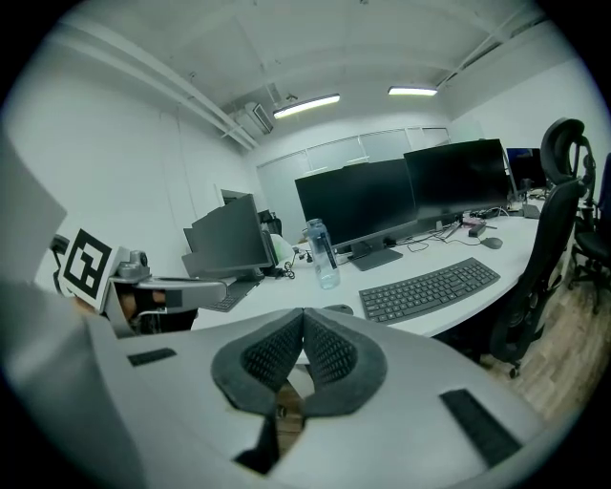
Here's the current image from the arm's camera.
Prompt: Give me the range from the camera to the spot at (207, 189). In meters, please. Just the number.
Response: 1.732

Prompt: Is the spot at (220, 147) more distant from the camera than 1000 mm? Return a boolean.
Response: true

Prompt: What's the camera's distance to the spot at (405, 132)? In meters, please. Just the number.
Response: 2.382

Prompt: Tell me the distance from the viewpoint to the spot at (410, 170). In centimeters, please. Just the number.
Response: 57.9

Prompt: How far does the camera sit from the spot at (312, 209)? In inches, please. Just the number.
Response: 22.6

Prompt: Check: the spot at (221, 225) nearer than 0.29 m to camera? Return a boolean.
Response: false

